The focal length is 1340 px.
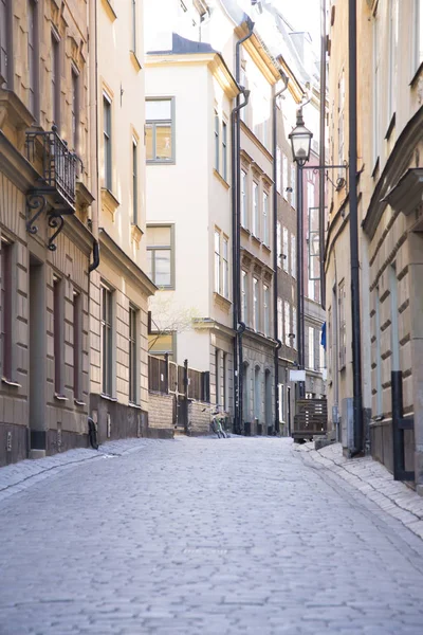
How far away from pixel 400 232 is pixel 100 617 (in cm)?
897

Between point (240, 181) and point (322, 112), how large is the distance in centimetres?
1625

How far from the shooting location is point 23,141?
17531mm

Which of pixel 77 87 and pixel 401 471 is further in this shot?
pixel 77 87

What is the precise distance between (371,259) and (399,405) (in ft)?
22.8

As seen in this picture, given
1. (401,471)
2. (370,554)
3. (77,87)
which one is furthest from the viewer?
(77,87)

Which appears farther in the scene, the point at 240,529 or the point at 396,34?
the point at 396,34

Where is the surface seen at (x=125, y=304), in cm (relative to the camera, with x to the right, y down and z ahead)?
(-176, -27, 2748)

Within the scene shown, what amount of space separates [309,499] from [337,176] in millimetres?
13678

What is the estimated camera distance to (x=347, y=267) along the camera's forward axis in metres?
21.8

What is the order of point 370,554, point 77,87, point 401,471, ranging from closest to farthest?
point 370,554 < point 401,471 < point 77,87

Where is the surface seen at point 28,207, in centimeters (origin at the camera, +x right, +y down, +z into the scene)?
(-244, -146, 1789)

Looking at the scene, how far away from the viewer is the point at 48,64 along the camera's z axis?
19594 mm

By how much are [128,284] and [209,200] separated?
1286 cm

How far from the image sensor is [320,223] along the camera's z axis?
30.0m

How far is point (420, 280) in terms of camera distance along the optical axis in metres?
12.9

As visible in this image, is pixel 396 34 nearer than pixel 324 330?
Yes

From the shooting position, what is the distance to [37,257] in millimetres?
18625

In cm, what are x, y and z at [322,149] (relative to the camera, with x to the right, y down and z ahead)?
(243, -368, 2953)

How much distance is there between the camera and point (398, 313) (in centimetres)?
1545

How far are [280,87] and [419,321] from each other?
138 ft

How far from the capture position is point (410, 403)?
13.4 metres

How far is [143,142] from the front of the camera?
30594 mm
